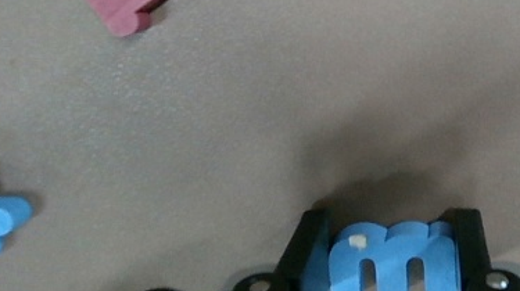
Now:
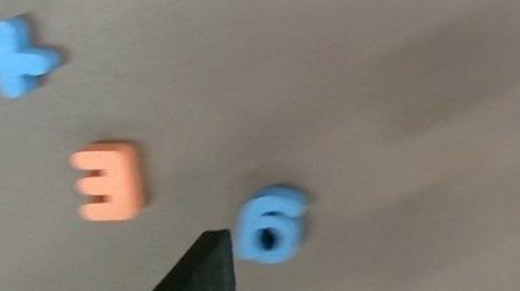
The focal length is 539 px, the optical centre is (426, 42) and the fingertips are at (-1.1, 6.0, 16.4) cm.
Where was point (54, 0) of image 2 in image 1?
[18, 130]
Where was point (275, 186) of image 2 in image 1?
out of view
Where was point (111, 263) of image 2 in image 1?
out of view
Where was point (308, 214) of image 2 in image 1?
out of view
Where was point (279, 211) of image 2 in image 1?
out of view
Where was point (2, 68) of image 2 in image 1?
out of view
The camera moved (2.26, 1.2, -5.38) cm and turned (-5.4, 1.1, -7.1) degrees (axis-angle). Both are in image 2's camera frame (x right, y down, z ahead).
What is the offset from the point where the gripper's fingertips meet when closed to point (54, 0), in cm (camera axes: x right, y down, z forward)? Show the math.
Same point in image 1: (18, 130)
Lens distortion: small
Without the rotation = (18, 130) rotated by (5.4, -1.1, 7.1) degrees = (0, 28)
Parallax in x = 0 − 54 = -54 px
Pixels from centre = 0 − 426 = -426 px
Depth = (focal length × move right − pixels from centre × move ahead) / parallax = (539 × 2.26 − (-426) × (-5.38)) / (-54) = (1218.14 − 2291.88) / (-54) = -1073.74 / (-54) = 19.9 cm
Right of the camera = (x − centre x) × depth / focal length = (54 − 426) × 19.9 / 539 = -13.7 cm
Down from the camera = (y − centre y) × depth / focal length = (0 − 42) × 19.9 / 539 = -1.6 cm
Offset = (right, down, depth) − fingertips = (-13.7, -1.6, 19.9) − (-1.1, 6.0, 16.4) = (-12.6, -7.6, 3.5) cm
Would the fingertips close on that exact spot? no
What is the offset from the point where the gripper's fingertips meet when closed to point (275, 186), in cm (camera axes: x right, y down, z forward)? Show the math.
Same point in image 1: out of view, so can't triangulate
Depth by eye ≈ 22.4 cm
Right of the camera = (x − centre x) × depth / focal length = (275 − 426) × 22.4 / 539 = -6.3 cm
Down from the camera = (y − centre y) × depth / focal length = (186 − 42) × 22.4 / 539 = 6.0 cm
Offset = (right, down, depth) − fingertips = (-6.3, 6.0, 22.4) − (-1.1, 6.0, 16.4) = (-5.2, 0.0, 6.0) cm
Would the fingertips close on that exact spot? no
